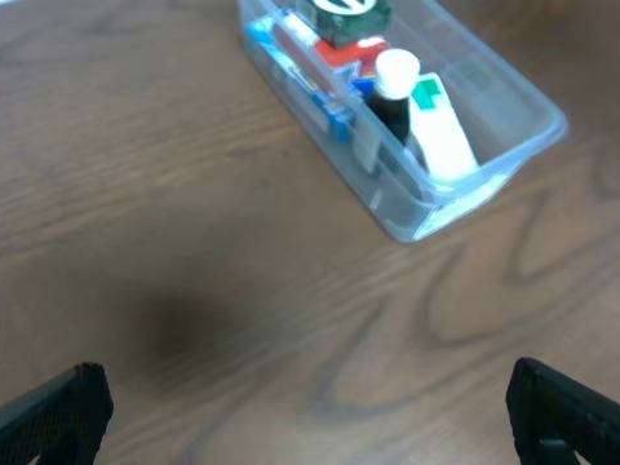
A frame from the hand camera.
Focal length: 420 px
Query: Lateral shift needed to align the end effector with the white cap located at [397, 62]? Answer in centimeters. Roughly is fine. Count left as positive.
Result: -7
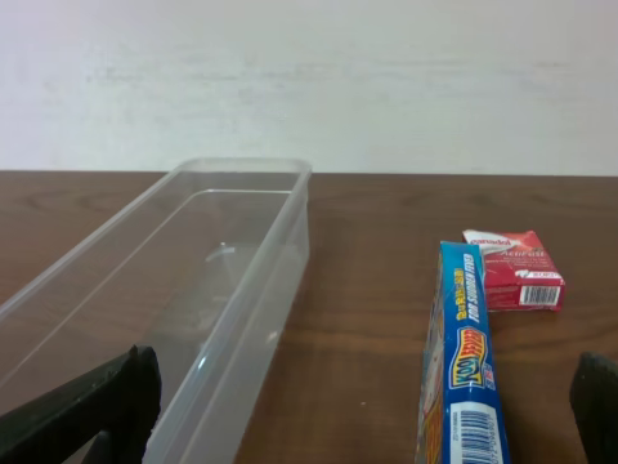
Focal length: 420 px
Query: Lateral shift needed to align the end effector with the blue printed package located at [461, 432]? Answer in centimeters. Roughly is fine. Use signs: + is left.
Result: -3
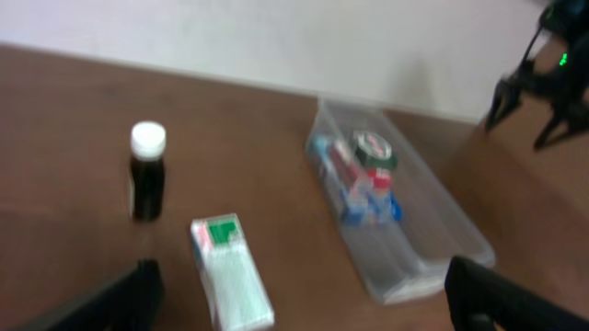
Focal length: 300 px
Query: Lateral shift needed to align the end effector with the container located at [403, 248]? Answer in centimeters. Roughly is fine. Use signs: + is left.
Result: -11
